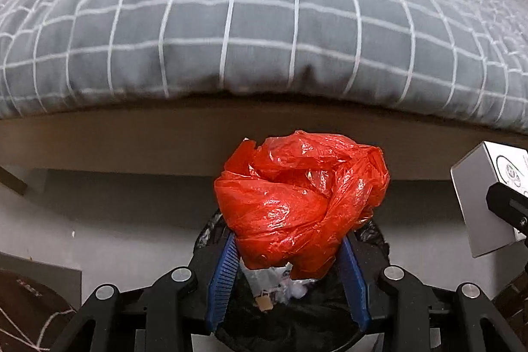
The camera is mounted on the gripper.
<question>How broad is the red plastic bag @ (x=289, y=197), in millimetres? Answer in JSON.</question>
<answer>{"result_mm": 68}</answer>
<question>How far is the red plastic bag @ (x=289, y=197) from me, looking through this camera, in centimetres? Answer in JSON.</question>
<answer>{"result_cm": 10.3}</answer>
